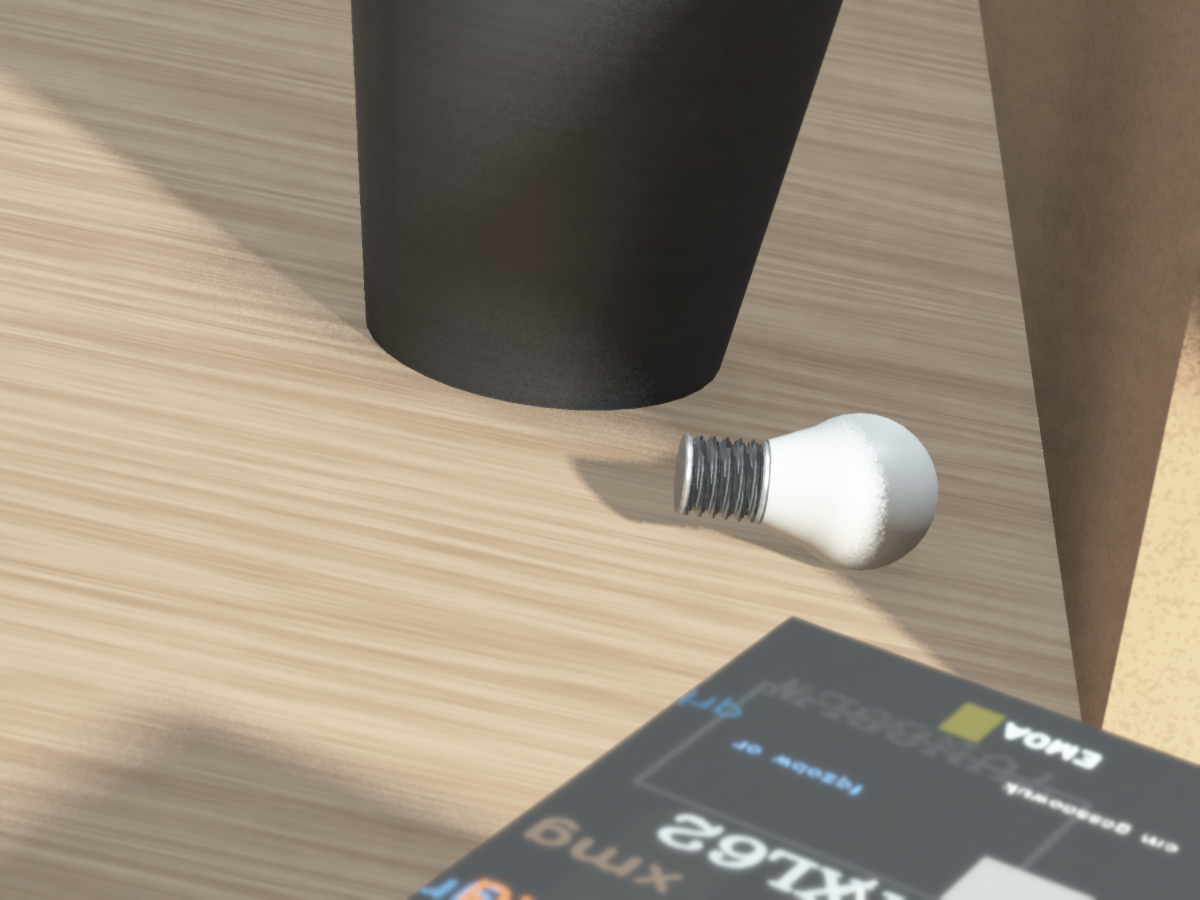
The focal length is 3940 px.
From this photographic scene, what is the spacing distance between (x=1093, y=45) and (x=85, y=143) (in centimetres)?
17.6

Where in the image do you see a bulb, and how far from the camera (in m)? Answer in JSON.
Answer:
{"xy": [819, 487], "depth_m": 0.549}

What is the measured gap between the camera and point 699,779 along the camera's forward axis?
352mm

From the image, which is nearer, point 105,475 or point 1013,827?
point 1013,827

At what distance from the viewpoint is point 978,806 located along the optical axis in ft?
1.162

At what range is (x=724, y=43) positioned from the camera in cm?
57.0

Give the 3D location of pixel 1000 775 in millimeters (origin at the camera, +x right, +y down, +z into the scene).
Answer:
(37, 30, 360)

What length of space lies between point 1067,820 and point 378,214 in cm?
26.7

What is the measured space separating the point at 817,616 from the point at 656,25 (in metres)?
0.089

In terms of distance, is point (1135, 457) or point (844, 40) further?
point (844, 40)

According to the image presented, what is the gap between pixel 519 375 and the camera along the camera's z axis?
596mm

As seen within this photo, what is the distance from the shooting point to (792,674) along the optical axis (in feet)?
1.224

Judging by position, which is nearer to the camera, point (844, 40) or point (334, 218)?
point (334, 218)

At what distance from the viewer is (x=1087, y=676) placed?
0.526 meters

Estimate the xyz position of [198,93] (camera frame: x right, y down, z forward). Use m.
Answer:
(-0.072, -0.064, 0.707)

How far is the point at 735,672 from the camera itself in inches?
14.64

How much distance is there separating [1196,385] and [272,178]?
0.230m

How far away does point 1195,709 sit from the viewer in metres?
0.505
